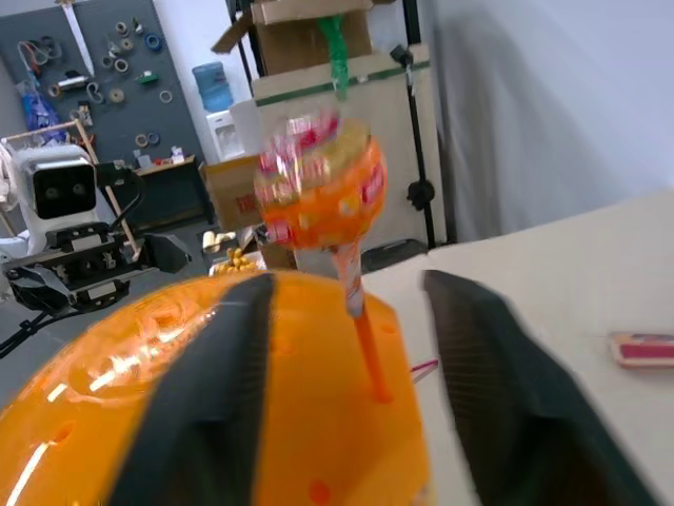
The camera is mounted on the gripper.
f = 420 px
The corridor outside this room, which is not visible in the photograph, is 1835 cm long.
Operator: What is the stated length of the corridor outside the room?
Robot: The corridor is stated to be 1835 cm long.
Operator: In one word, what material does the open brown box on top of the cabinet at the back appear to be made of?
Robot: Cardboard
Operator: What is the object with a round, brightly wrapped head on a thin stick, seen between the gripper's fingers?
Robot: It is a wrapped lollipop.
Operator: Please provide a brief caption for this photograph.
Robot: Robotic gripper in a cluttered workshop
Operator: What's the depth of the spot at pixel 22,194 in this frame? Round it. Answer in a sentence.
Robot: In camera coordinates, the spot at pixel 22,194 has a depth of 0.30 m.
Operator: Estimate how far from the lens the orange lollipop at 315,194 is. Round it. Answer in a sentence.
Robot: From the lens, the orange lollipop at 315,194 is about 0.09 m away.
